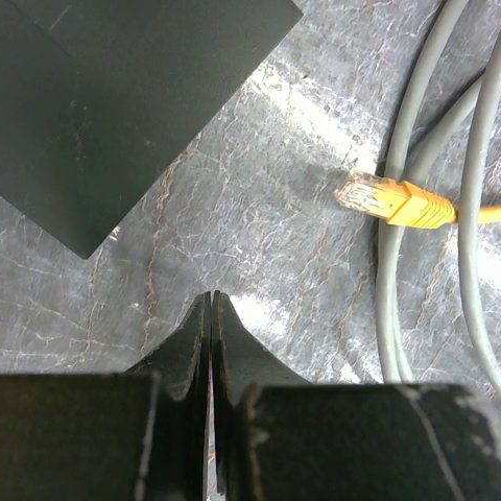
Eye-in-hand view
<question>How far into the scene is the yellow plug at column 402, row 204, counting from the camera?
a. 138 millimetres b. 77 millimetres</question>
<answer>a.</answer>
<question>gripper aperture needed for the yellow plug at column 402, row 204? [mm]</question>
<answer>15 millimetres</answer>
